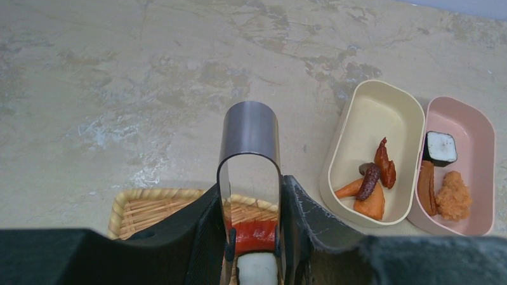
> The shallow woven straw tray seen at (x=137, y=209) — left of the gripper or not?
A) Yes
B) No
A
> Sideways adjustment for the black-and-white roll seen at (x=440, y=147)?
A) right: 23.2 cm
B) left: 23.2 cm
A
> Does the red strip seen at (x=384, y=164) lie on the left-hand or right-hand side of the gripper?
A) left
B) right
B
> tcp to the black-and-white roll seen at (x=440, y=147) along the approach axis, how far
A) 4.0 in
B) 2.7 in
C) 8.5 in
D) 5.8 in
D
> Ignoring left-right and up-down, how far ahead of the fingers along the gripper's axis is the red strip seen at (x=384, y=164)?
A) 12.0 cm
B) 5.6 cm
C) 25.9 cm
A
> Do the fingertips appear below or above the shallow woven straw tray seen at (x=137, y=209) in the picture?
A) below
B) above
B
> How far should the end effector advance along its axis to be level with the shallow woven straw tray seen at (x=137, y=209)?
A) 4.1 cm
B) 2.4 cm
A
